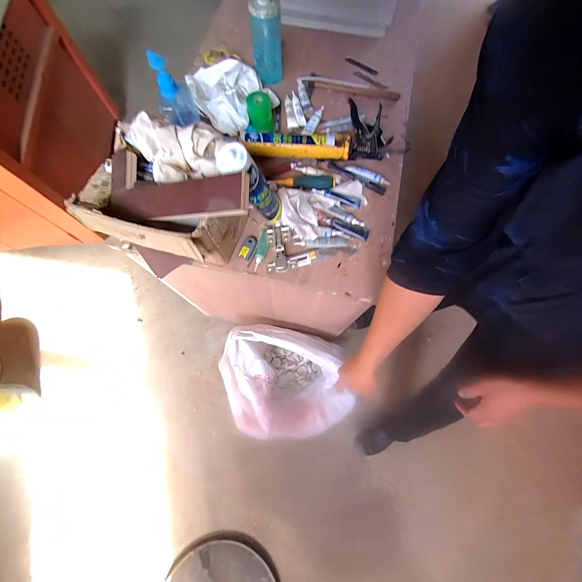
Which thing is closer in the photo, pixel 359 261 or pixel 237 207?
pixel 237 207

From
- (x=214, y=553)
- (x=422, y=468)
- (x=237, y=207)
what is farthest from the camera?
(x=422, y=468)

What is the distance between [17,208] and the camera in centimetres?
111.4

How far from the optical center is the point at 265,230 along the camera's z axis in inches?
21.90

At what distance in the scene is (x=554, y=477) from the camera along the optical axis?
3.650 ft

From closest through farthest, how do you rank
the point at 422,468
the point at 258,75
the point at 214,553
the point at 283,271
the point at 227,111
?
the point at 283,271
the point at 227,111
the point at 258,75
the point at 214,553
the point at 422,468

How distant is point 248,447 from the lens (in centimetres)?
119.7

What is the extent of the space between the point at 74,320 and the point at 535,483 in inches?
86.71

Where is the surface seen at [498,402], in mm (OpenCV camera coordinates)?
(389, 208, 514)

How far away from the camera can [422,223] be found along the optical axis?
1.103 ft

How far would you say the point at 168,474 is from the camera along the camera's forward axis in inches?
41.93

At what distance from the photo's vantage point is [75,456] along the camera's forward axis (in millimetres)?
1157

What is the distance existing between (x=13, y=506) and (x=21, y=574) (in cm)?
25.4

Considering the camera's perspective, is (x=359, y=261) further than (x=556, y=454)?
No

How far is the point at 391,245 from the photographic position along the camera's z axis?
0.571 m

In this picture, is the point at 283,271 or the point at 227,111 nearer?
the point at 283,271

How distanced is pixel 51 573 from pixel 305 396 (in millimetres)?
1154

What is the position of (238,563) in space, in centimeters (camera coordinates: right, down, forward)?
(-20.0, 103.2, 102.8)

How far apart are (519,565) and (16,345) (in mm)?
2393

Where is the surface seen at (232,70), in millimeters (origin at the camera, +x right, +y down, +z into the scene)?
(-137, -515, 635)

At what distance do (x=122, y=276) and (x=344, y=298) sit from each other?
1367 millimetres

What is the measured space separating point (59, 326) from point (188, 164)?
1.377 meters

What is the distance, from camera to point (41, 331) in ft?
4.365
